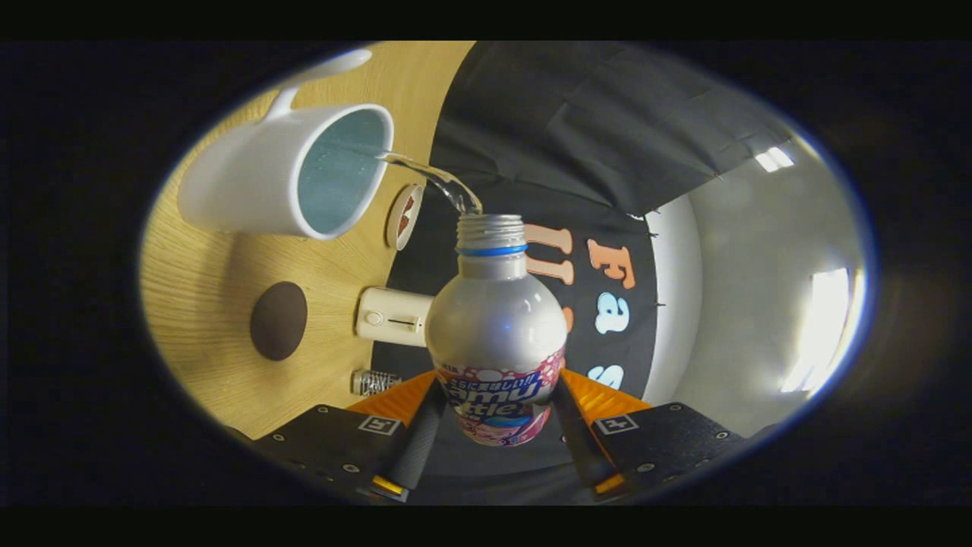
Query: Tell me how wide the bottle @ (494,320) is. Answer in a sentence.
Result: A grasp on the bottle @ (494,320) requires a jaw opening of about 62 millimeters.
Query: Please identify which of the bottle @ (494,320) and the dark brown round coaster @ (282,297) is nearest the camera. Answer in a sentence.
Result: Between the bottle @ (494,320) and the dark brown round coaster @ (282,297), the one closer to the camera is the bottle.
